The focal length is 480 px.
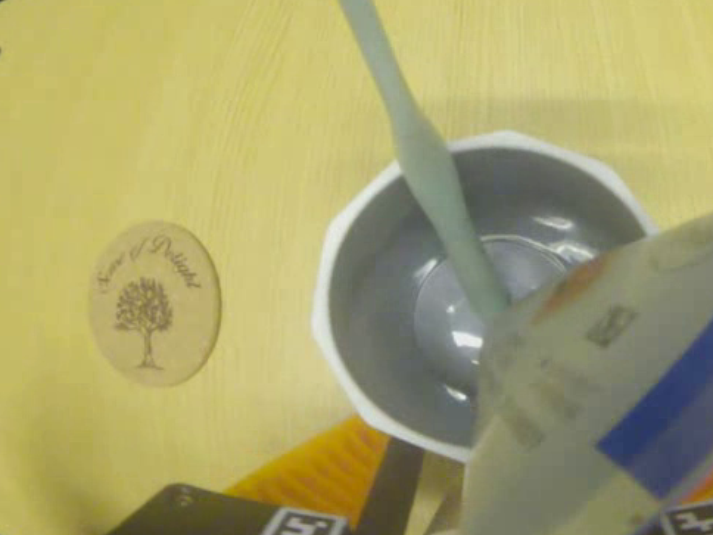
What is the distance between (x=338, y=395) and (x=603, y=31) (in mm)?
240

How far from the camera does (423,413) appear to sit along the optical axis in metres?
0.107

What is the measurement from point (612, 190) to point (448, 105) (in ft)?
0.463

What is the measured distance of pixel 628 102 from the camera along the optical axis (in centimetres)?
18.3

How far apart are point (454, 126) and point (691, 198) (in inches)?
4.58

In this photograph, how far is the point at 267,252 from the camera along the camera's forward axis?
0.724ft

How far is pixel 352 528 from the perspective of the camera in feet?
0.252

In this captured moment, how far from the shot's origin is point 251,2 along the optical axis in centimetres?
26.6

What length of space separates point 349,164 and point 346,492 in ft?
0.543

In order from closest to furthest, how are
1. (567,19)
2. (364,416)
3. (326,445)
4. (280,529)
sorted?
(280,529), (364,416), (326,445), (567,19)

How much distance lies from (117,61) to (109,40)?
0.038 meters

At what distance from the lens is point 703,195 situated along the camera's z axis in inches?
6.47

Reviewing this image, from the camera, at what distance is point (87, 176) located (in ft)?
0.885

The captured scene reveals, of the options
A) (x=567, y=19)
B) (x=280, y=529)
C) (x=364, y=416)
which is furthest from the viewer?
(x=567, y=19)

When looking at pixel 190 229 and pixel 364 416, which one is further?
pixel 190 229

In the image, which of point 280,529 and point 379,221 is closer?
point 280,529

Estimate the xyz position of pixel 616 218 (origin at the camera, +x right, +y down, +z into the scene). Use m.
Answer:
(0.058, -0.011, 0.096)

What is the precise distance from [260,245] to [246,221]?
1.6 centimetres

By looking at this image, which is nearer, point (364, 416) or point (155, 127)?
point (364, 416)

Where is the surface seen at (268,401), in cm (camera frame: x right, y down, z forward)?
(-4.3, 6.9, 20.7)

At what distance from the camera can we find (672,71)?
0.582ft

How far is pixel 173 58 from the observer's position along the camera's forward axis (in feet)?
0.893

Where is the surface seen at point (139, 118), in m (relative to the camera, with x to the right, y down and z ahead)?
(-0.144, -0.096, 0.267)
